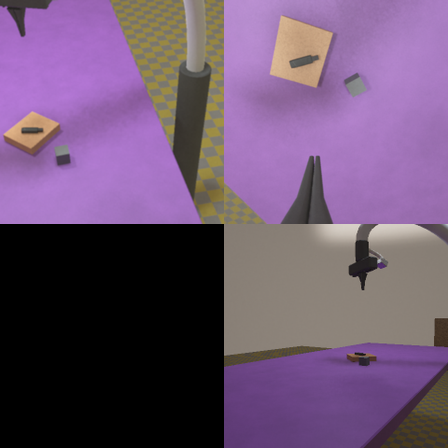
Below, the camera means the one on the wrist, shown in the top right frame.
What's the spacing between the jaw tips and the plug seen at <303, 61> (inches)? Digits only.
10.1
